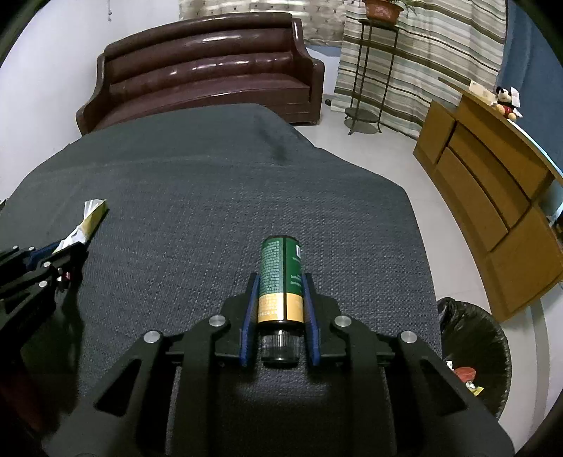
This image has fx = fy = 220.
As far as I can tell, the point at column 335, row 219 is 16.2 cm from the camera.
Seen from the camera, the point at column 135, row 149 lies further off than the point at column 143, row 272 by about 12.0 cm.
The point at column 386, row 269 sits 13.4 cm from the camera.
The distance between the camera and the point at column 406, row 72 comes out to 116.7 cm.
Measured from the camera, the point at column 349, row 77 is 148.4 cm away.
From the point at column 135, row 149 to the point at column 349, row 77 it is 189.1 cm.
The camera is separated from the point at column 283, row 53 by 139.4 cm.
